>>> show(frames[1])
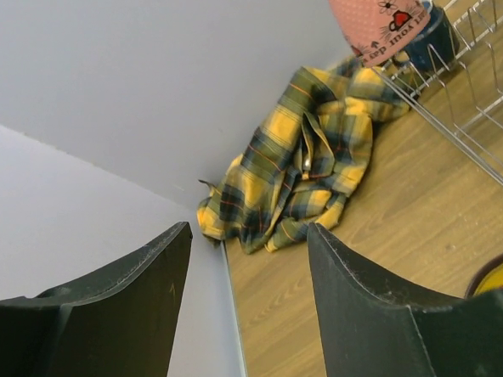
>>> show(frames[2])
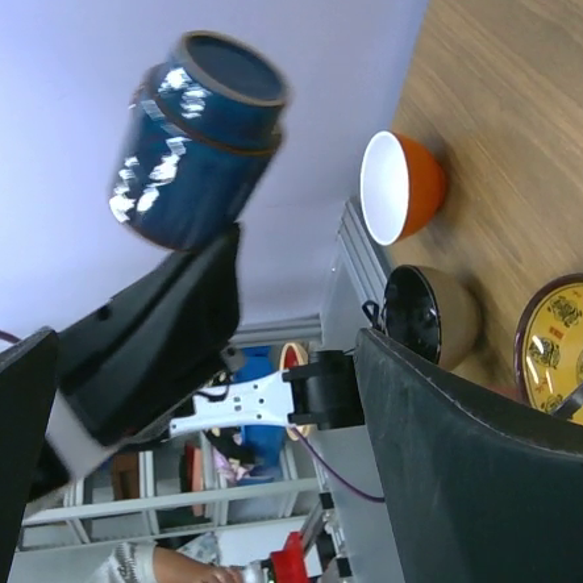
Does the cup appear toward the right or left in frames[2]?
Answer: right
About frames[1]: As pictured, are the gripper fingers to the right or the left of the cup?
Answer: left
